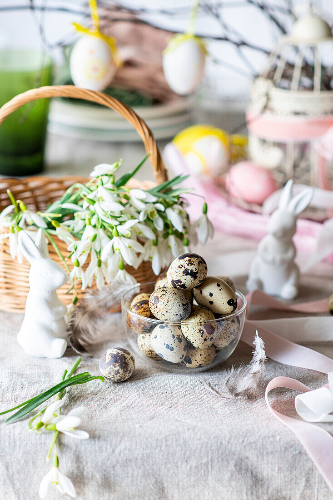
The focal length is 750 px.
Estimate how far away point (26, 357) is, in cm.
56.5
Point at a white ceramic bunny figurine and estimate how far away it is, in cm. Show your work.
Location: (42, 302)
Edges: (38, 230), (46, 357)
Size in pixels = √((46 − 38)² + (357 − 230)²) = 127 px
Physical size ≈ 9.4 cm
Depth = focal length × physical size ÷ size in pixels = 750 × 9.4 ÷ 127 = 55.5 cm
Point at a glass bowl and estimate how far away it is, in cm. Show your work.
Location: (148, 324)
Edges: (123, 326), (237, 342)
Size in pixels = √((237 − 123)² + (342 − 326)²) = 115 px
Physical size ≈ 8.2 cm
Depth = focal length × physical size ÷ size in pixels = 750 × 8.2 ÷ 115 = 53.5 cm
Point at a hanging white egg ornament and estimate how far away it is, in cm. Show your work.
Location: (184, 63)
Edges: (181, 95), (187, 33)
Size in pixels = √((187 − 181)² + (95 − 33)²) = 62 px
Physical size ≈ 6.3 cm
Depth = focal length × physical size ÷ size in pixels = 750 × 6.3 ÷ 62 = 76.2 cm
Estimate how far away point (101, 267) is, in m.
0.573
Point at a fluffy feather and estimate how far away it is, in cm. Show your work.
Location: (93, 315)
Edges: (71, 346), (117, 282)
Size in pixels = √((117 − 71)² + (346 − 282)²) = 79 px
Physical size ≈ 6.1 cm
Depth = focal length × physical size ÷ size in pixels = 750 × 6.1 ÷ 79 = 57.9 cm
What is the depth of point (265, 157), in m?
0.910
